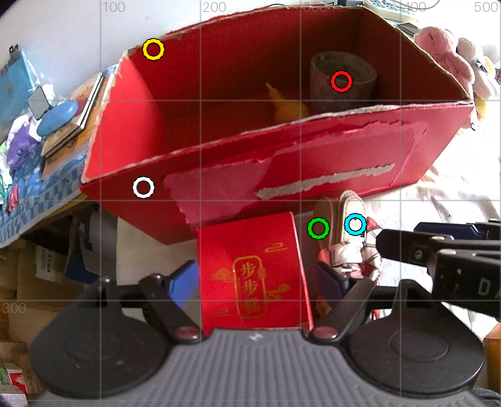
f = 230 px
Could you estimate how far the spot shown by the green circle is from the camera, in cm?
19.4
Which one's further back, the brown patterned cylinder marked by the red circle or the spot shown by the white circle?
brown patterned cylinder marked by the red circle
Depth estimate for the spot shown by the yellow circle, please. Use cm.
18.7
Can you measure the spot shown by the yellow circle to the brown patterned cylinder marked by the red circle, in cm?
20.2
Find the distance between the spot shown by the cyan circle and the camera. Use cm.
17.6
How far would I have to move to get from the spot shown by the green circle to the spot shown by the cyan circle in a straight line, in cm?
3.4
